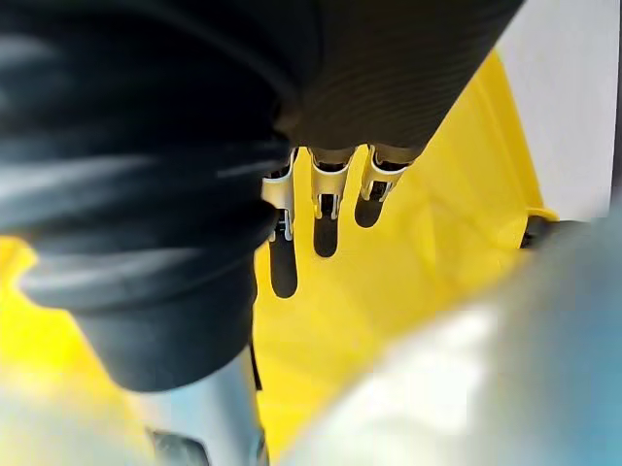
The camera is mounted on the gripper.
Is pixel 17,403 or pixel 91,216 the nearer one? -> Pixel 91,216 is in front.
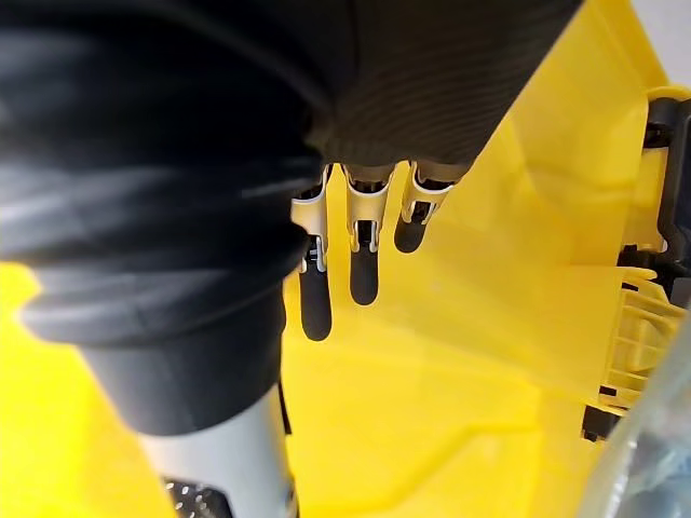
Is pixel 460,168 or pixel 276,268 the nearer one? -> Pixel 276,268 is in front.
